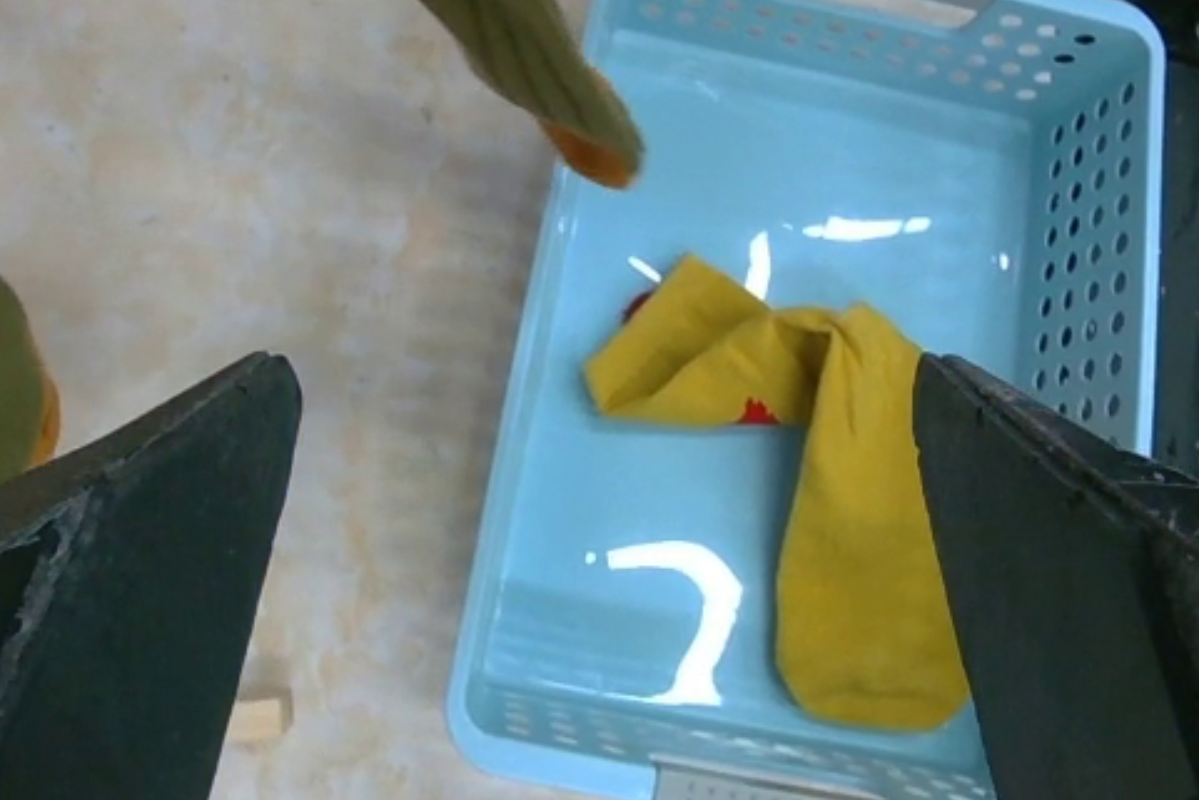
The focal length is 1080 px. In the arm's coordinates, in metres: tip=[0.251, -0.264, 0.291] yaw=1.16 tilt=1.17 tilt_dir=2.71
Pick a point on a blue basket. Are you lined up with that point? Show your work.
Blue basket: at (903, 160)
Where the gripper would land if it went straight down: (560, 509)
Gap right in the picture ~ 0.144 m
Gap up in the picture ~ 0.145 m
Picture right, in the arm's axes = (cos(yaw), sin(yaw)) = (cos(1.16), sin(1.16)) = (0.399, 0.917)
Picture up, in the arm's axes = (-sin(yaw), cos(yaw)) = (-0.917, 0.399)
Move = gap right * picture right + gap up * picture up = 0.144 * (0.399, 0.917) + 0.145 * (-0.917, 0.399) = (-0.076, 0.190) m
Target = tip + move = (0.251, -0.264) + (-0.076, 0.190) = (0.175, -0.074) m
Length of the move = sqrt((-0.076)**2 + 0.190**2) = 0.205 m
Lined up (within 0.02 m)? 0.205 >= 0.02, so no
